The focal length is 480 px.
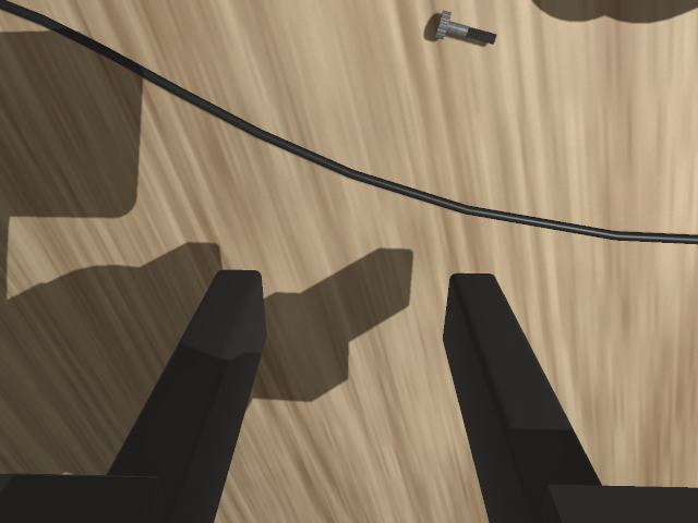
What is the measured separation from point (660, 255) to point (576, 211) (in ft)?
0.110

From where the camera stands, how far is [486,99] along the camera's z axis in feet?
0.481

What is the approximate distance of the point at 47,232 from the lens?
191 millimetres

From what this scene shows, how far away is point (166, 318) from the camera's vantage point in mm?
203

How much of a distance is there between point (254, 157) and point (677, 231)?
0.143 metres

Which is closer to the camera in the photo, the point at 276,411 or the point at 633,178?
the point at 633,178

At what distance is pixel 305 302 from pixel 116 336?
90 millimetres

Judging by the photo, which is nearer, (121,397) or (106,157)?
(106,157)

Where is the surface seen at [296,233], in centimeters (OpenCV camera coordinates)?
(-1.9, -1.0, 17.6)

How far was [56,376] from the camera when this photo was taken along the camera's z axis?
228mm

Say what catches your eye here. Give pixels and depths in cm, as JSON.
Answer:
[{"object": "bolt", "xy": [461, 29], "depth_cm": 13.4}]

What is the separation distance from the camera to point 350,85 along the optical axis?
0.491 ft

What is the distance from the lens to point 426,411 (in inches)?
8.19

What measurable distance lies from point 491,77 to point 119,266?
155mm

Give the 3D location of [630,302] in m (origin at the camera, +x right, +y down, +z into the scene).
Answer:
(0.101, 0.015, 0.172)

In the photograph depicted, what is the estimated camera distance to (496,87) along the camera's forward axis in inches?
5.69

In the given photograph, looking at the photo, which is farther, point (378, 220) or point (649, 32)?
point (378, 220)

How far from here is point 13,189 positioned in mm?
183
